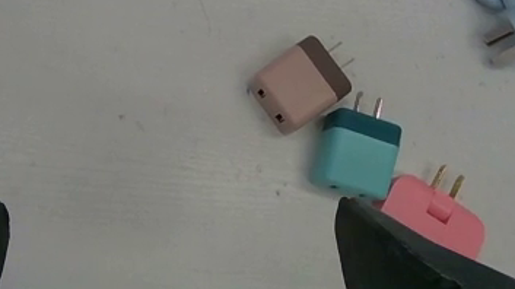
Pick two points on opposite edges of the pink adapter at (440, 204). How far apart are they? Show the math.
Actual span ≈ 6.2 cm
Opposite edges: (394, 179), (484, 228)
Span in pixels = √((484 − 394)² + (228 − 179)²) = 102 px
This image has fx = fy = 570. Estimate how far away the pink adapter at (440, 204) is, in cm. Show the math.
Depth = focal length × actual span ÷ span in pixels = 570 × 6.2 ÷ 102 = 34.6 cm
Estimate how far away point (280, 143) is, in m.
0.339
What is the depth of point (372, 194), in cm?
32.0
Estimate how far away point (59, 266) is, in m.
0.304
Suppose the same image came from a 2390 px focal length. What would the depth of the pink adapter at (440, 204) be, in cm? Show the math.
Depth = focal length × actual span ÷ span in pixels = 2390 × 6.2 ÷ 102 = 145.3 cm
